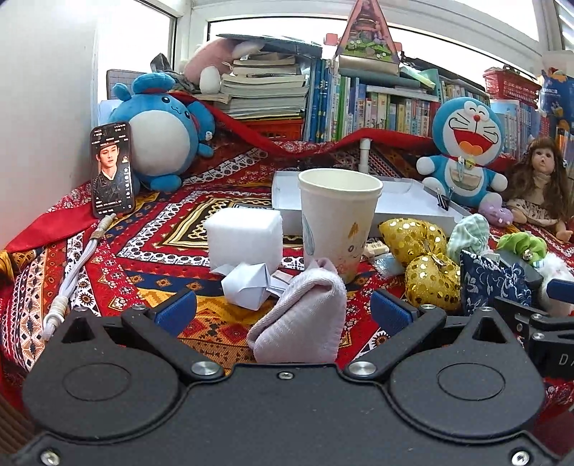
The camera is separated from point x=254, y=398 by 50 mm.
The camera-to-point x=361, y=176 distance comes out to 257 mm.
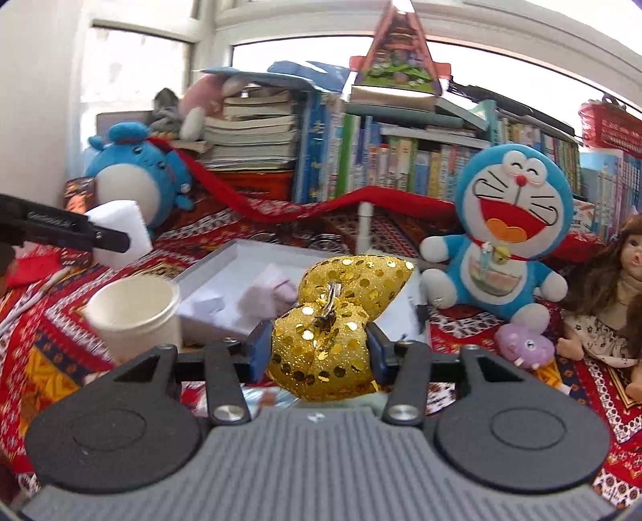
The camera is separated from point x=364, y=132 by 511 mm.
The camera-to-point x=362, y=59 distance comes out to 525 mm.
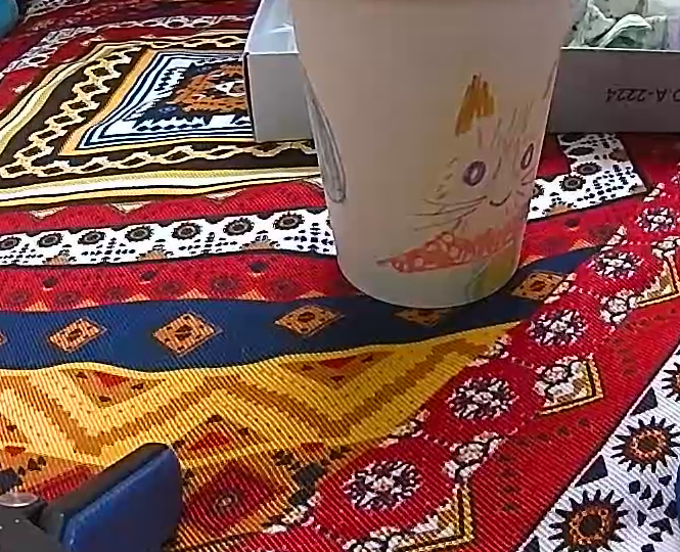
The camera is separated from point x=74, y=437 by 168 mm.
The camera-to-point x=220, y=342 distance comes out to 195 mm.
